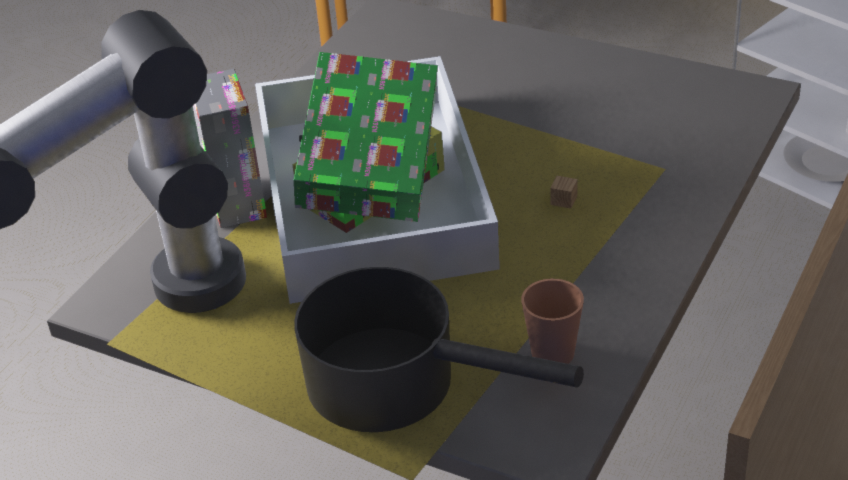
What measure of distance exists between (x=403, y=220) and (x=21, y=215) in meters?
0.510

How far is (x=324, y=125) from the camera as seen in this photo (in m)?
1.790

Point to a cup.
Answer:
[552,318]

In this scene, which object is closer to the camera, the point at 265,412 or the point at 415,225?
the point at 265,412

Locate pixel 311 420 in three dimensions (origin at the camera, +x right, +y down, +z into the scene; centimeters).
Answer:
(-12.4, 20.0, 160.0)

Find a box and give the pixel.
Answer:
(231, 146)

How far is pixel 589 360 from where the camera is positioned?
164.5cm

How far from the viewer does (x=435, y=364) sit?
5.120 feet

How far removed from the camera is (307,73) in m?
2.148

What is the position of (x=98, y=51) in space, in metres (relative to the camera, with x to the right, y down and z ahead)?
(-0.852, -0.493, 3.784)

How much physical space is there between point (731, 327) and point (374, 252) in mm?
1299

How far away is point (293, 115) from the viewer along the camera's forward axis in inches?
79.94

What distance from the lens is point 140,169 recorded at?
166.5 cm

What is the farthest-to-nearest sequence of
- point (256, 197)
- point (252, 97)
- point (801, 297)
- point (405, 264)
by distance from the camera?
1. point (252, 97)
2. point (256, 197)
3. point (405, 264)
4. point (801, 297)

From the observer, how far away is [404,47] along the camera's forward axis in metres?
2.186

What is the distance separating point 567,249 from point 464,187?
0.600 ft

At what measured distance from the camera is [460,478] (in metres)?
2.578

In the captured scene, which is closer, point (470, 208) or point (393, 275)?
point (393, 275)

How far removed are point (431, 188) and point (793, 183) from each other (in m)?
1.477
